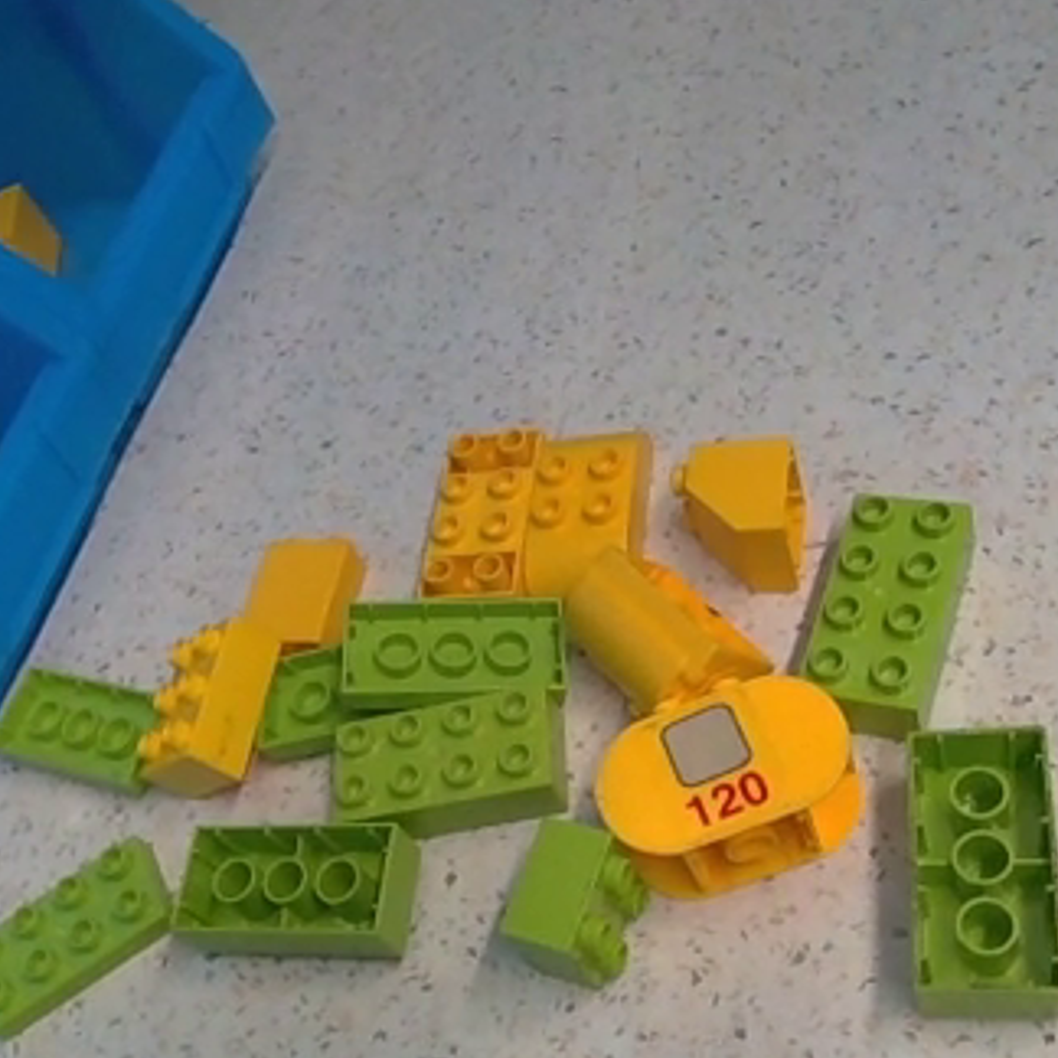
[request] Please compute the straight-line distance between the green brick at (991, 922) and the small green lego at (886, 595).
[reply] 3.5 inches.
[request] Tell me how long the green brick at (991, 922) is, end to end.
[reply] 2.6 inches.
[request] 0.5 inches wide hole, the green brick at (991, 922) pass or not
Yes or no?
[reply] No.
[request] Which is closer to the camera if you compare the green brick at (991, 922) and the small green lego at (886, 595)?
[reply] The green brick.
